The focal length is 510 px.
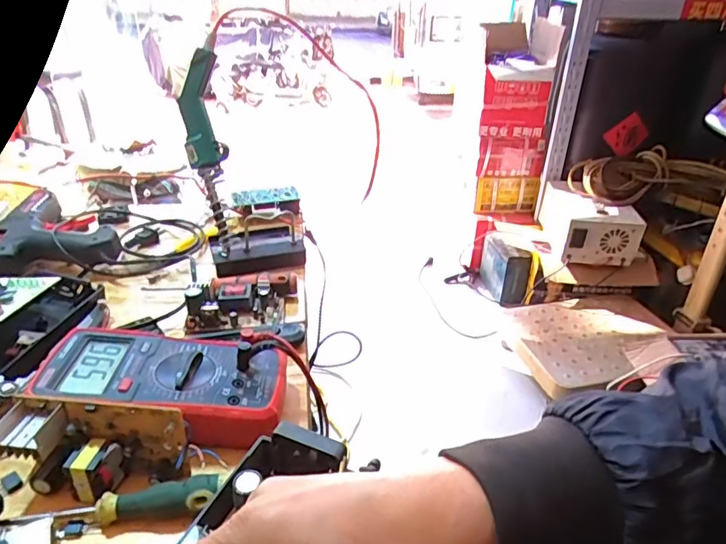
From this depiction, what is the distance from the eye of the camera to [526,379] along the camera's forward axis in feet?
4.243

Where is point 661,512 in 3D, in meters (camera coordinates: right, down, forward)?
(0.136, 0.110, 0.234)

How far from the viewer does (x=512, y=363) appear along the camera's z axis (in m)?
1.328

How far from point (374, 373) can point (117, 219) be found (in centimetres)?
81.6

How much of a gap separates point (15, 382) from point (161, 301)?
0.175 metres

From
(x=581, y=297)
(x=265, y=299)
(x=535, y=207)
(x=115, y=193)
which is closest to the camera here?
(x=265, y=299)

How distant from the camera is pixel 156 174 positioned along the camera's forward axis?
1.335 metres

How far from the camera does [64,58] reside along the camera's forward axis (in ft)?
5.719

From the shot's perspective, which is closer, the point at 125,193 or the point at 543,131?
the point at 125,193

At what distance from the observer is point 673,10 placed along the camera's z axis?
3.904 ft

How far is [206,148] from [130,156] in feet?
2.857

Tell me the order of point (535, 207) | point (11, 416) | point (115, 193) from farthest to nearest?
point (535, 207), point (115, 193), point (11, 416)

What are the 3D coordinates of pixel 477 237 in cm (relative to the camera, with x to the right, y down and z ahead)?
(35.9, -10.9, 161.4)

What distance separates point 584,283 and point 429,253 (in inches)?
20.76

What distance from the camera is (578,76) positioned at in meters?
1.362

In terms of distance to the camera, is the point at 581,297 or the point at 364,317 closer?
the point at 581,297

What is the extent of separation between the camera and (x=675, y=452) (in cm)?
24.1

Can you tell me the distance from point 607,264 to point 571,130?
1.317 feet

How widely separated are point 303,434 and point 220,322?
0.730ft

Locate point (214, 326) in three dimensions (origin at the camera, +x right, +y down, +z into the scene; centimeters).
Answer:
(-14.8, 5.5, 51.5)

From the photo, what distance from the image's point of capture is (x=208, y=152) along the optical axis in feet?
1.825

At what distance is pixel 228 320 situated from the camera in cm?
51.7

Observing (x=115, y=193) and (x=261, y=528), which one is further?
(x=115, y=193)
